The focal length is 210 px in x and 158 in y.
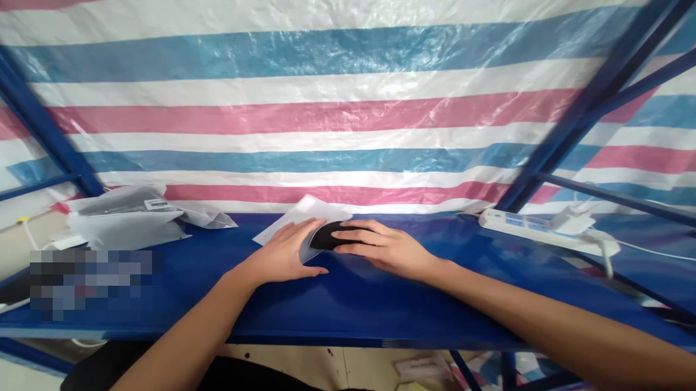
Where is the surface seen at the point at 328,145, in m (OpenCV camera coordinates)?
(-0.050, -0.158, 0.520)

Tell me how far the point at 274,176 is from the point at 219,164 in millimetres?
153

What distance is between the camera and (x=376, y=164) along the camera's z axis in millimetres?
587

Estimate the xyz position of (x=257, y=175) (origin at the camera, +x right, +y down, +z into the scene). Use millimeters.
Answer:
(-251, -74, 551)

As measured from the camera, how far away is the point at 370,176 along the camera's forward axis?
0.598 m

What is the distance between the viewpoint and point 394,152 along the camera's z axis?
57.3 cm

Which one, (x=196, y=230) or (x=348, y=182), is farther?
(x=348, y=182)

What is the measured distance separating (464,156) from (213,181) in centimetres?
64.5

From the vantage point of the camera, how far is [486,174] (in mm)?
654

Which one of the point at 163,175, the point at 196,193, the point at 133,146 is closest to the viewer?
the point at 133,146

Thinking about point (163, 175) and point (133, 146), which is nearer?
point (133, 146)

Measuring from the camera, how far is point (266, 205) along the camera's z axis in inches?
24.43

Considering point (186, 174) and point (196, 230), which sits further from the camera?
point (186, 174)

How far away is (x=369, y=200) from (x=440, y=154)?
21.7 cm

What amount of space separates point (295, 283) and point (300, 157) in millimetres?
382

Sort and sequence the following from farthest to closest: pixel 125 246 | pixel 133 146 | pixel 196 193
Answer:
pixel 196 193 > pixel 133 146 > pixel 125 246

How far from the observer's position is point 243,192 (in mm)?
584

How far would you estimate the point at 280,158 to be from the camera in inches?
20.41

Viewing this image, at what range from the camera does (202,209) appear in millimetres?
430

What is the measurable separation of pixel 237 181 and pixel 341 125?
1.108 ft

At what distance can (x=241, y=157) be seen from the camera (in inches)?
19.69

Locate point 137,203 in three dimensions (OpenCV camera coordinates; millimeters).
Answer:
(-458, 19, 375)

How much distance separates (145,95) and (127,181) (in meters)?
0.322
